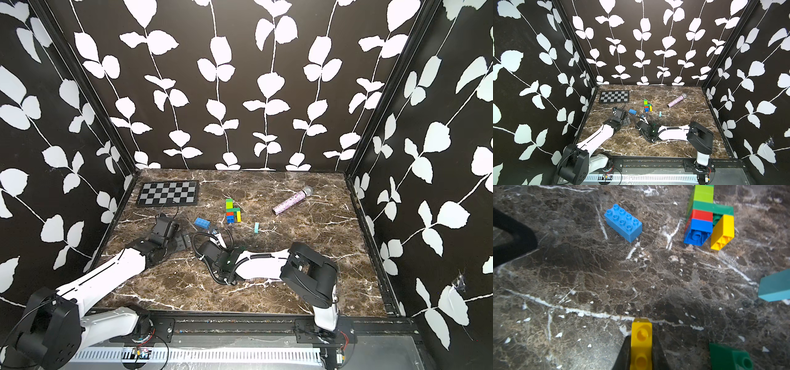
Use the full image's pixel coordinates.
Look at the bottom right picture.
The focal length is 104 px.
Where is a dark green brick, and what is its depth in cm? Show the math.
Location: (729, 358)
Edges: (710, 356), (749, 356)
Size in the image = 749 - 710 = 39 px
True size: about 4.1 cm
Depth = focal length * true size / size in the image = 104 * 4.1 / 39 = 10.9 cm
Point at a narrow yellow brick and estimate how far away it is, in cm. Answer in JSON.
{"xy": [641, 334], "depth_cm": 7.8}
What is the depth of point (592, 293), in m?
0.160
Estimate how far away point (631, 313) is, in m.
0.150
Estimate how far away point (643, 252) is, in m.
0.181
